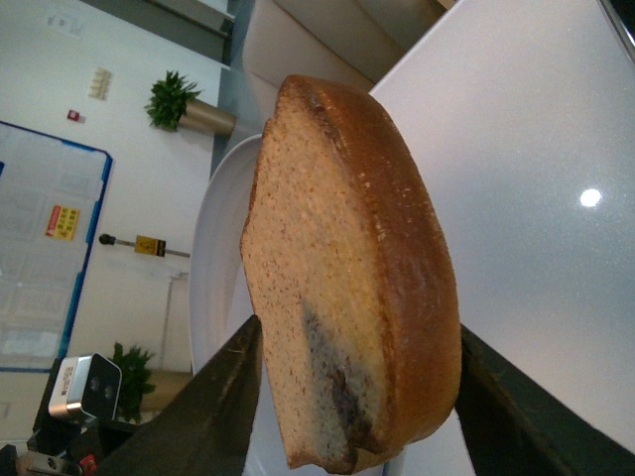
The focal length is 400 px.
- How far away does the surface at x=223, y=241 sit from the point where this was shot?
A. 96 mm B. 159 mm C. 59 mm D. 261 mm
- D. 261 mm
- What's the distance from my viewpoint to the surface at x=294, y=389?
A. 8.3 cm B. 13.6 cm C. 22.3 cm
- B. 13.6 cm
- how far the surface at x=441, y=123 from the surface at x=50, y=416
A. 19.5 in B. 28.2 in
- A. 19.5 in
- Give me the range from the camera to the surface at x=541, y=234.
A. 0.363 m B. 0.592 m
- A. 0.363 m
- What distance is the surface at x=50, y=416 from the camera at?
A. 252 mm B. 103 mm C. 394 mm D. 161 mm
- A. 252 mm
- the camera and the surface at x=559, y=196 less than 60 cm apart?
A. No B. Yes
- B. Yes
